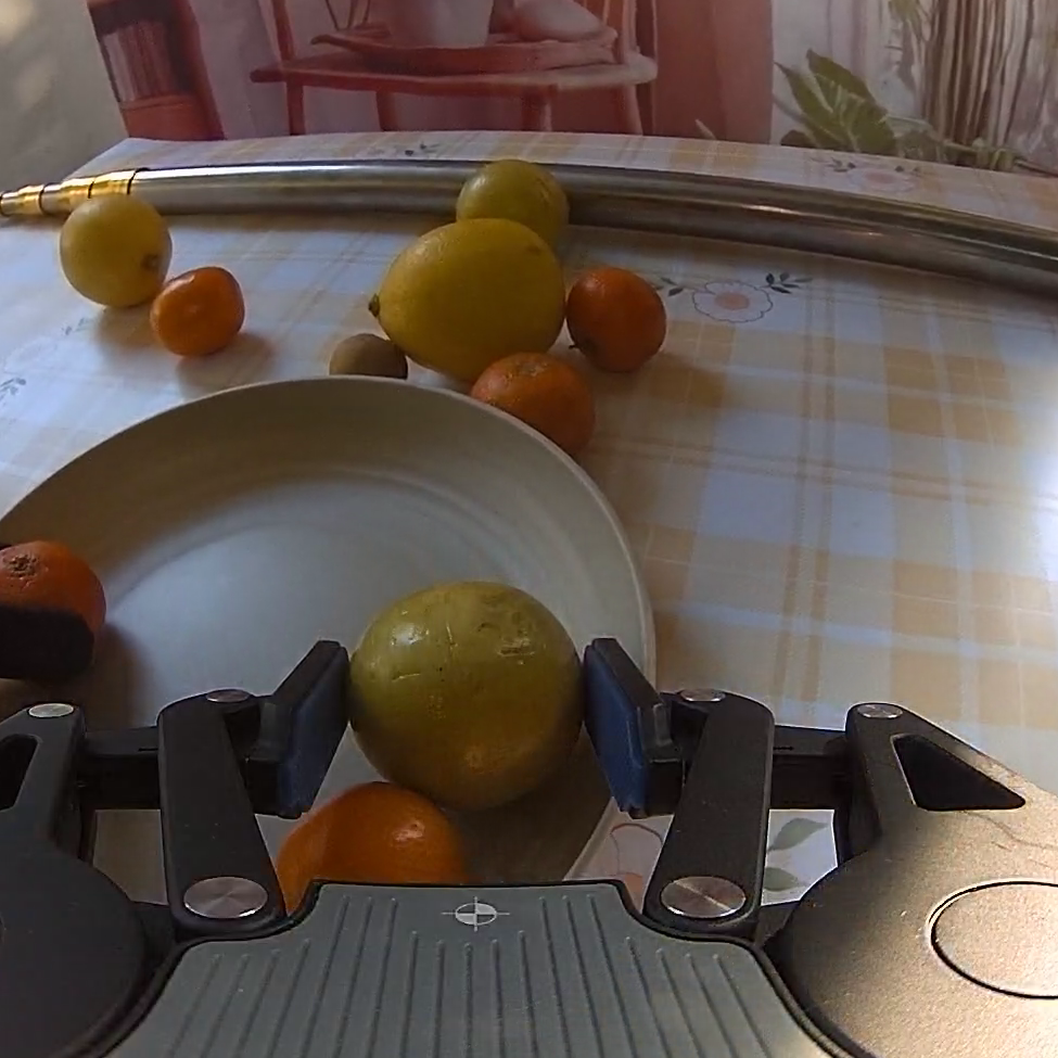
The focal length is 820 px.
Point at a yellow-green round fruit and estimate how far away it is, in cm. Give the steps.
Position in the image: (463, 684)
Edges: (348, 695), (580, 695)
Size in the image = 580 - 348 = 232 px
Actual size ≈ 3.9 cm
Depth = focal length * actual size / size in the image = 820 * 3.9 / 232 = 13.8 cm
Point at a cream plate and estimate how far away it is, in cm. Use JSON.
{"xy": [246, 526], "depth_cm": 24.2}
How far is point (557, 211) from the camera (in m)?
0.317
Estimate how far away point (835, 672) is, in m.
0.181
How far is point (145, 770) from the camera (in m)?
0.088
